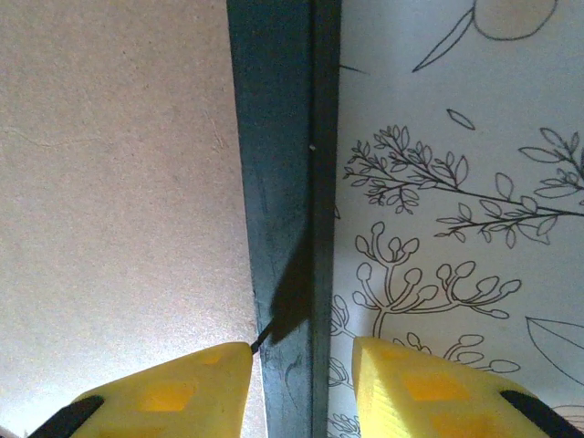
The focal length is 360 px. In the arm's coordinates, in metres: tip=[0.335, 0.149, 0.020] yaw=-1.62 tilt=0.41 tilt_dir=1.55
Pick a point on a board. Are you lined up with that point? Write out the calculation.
Board: pixel (118, 183)
Where the gripper would land: (303, 346)
Offset right in the picture: about -0.062 m
Offset up in the picture: about 0.036 m
Picture right, in the arm's axes = (cos(yaw), sin(yaw)) = (cos(-1.62), sin(-1.62)) = (-0.049, -0.999)
Picture up, in the arm's axes = (-sin(yaw), cos(yaw)) = (0.999, -0.049)
Move = offset right * picture right + offset up * picture up = -0.062 * (-0.049, -0.999) + 0.036 * (0.999, -0.049) = (0.039, 0.060) m
Goal = tip + move = (0.335, 0.149) + (0.039, 0.060) = (0.374, 0.209) m
Distance to move = sqrt(0.039^2 + 0.060^2) = 0.072 m
Lined up (within 0.02 m)? 0.072 >= 0.02, so no
